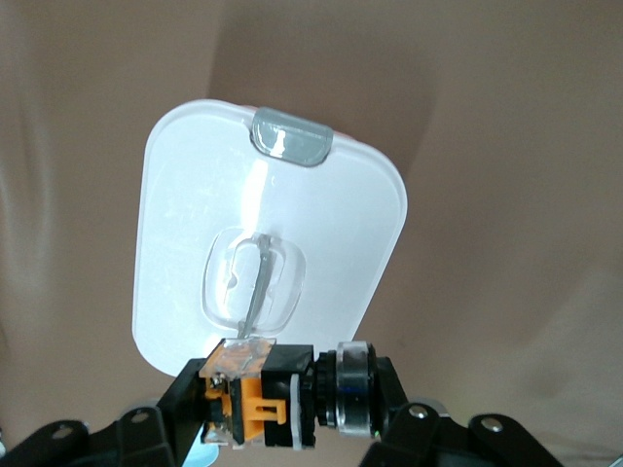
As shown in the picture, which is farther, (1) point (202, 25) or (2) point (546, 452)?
(1) point (202, 25)

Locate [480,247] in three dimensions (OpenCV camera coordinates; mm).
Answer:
(232, 18, 523)

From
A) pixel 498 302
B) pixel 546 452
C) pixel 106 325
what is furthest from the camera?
pixel 106 325

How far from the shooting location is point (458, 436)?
10.6cm

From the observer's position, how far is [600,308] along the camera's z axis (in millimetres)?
563

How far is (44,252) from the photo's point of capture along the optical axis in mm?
559

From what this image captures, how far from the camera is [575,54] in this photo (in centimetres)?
40.4

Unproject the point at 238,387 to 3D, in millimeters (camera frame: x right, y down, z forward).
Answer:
(-26, 54, 132)

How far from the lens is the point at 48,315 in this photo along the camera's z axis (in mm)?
622

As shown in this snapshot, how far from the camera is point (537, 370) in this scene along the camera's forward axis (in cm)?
62.9

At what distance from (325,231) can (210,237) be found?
109 millimetres

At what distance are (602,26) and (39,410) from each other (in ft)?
3.542

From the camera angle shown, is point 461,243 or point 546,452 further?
point 461,243

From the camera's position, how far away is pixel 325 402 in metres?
0.134

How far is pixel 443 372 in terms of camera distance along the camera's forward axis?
64.2 centimetres

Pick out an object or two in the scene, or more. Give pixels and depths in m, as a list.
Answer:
- orange switch (282,389): 0.131 m

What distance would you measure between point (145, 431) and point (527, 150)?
49.2 cm

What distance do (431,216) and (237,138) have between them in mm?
300
